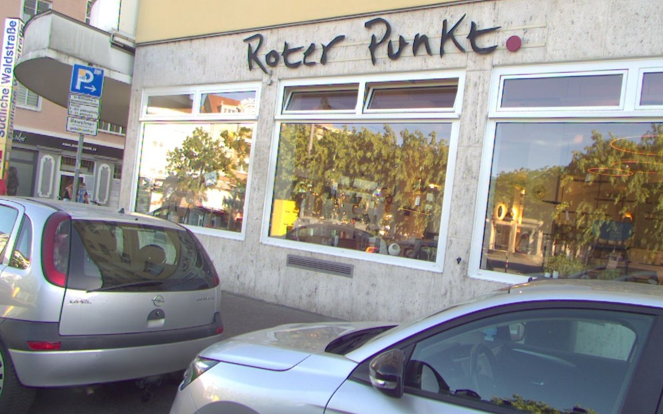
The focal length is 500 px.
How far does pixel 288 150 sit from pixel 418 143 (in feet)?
15.6

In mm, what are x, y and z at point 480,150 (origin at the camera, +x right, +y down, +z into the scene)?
(1894, -690, 6277)

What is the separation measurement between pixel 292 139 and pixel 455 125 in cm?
317

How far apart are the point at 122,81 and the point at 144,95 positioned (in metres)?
0.58

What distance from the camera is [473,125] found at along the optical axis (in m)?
6.40

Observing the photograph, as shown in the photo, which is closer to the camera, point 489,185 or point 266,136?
point 489,185

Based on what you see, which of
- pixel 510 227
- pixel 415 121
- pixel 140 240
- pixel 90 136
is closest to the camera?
pixel 140 240

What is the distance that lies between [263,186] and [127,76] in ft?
14.5

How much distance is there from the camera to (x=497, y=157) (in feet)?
21.5

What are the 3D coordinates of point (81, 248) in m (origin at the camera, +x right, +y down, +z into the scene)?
(-1.63, 0.27, 3.49)

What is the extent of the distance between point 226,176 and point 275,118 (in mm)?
7848

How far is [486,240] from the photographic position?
6324 millimetres

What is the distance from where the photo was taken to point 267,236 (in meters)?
8.38

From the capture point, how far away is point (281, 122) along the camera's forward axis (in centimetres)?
838

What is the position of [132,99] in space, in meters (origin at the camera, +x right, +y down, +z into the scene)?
(-3.97, -2.07, 10.73)

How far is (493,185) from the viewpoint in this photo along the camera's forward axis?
653 cm

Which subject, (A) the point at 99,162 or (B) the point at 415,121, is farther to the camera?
(A) the point at 99,162

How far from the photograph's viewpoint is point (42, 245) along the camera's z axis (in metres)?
3.46

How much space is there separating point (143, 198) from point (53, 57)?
2.85 metres

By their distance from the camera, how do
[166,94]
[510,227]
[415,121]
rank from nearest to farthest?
[415,121] → [166,94] → [510,227]

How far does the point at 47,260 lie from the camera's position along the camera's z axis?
3.40m

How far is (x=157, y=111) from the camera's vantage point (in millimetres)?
10842

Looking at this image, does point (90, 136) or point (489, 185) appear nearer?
point (489, 185)
